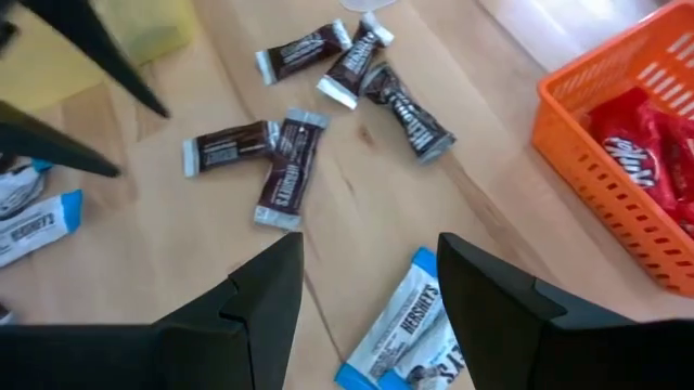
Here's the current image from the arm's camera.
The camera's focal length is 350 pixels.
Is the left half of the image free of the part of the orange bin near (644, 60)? yes
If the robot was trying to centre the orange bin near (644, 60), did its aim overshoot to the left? yes
